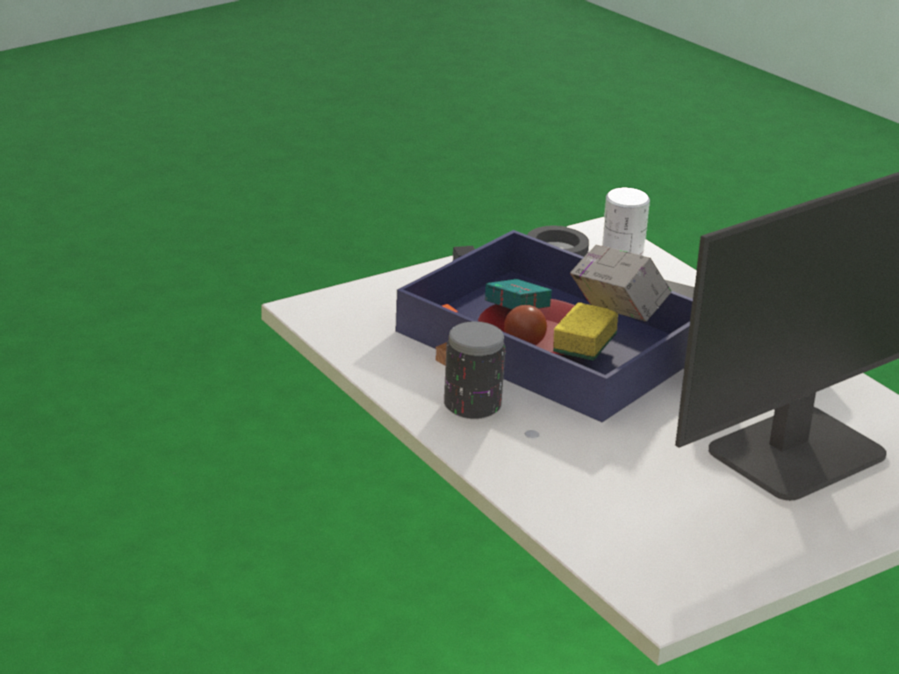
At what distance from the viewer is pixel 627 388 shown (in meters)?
2.694

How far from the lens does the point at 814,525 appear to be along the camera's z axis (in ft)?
8.073

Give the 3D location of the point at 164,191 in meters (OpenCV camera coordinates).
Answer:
(-0.815, -0.416, 5.219)

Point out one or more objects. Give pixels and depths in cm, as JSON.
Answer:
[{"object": "sponge", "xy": [585, 331], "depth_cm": 277.0}, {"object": "monitor", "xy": [792, 335], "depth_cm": 248.1}]

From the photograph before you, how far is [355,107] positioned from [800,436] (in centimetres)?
344.3

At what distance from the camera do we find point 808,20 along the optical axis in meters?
6.098

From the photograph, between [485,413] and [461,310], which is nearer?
[485,413]

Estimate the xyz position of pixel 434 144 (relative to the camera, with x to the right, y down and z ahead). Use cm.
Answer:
(-4.7, -59.3, 560.9)

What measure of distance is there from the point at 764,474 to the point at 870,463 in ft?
0.535

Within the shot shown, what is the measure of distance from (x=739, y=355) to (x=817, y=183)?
316.8cm

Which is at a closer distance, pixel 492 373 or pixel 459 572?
pixel 492 373

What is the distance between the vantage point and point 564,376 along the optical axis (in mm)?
2684

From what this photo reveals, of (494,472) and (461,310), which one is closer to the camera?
(494,472)

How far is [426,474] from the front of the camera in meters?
3.992

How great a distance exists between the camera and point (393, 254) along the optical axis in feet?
16.169

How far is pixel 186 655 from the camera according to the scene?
11.212 feet

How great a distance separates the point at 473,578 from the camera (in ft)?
12.027

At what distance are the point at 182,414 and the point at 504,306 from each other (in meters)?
1.474
